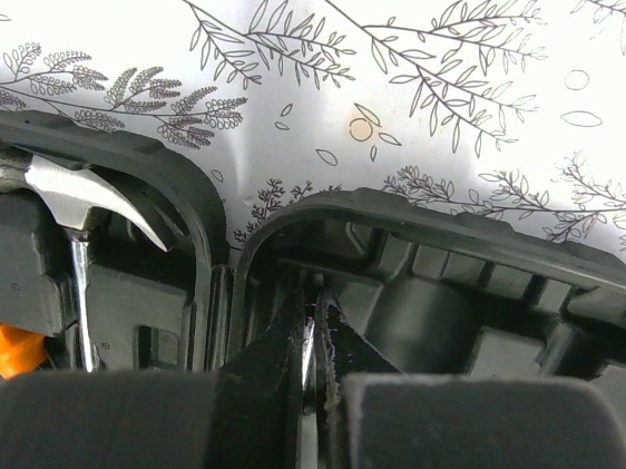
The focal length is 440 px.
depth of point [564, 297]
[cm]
13.0 cm

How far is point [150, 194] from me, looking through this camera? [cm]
13.3 cm

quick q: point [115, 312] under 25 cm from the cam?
Yep

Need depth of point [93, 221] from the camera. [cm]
13.9 cm

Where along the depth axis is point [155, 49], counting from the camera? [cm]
13.1 cm

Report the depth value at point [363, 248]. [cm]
13.1 cm

